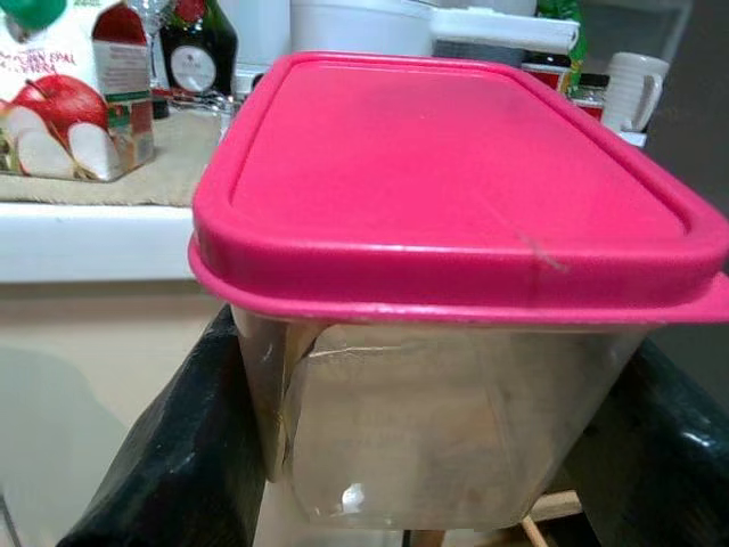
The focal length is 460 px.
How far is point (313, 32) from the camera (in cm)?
52.8
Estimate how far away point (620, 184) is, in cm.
6.6
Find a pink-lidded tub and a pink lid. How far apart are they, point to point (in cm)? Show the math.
Pink-lidded tub: at (444, 256), depth ≈ 5.1 cm
Pink lid: at (376, 188), depth ≈ 6.2 cm
Gap in the image plane ≈ 1.2 cm
Depth gap = 6.2 − 5.1 = 1.1 cm
Total distance = √(gap in the image plane² + depth gap²) = √(1.2² + 1.1²) = 1.6 cm
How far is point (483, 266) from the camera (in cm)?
5.1
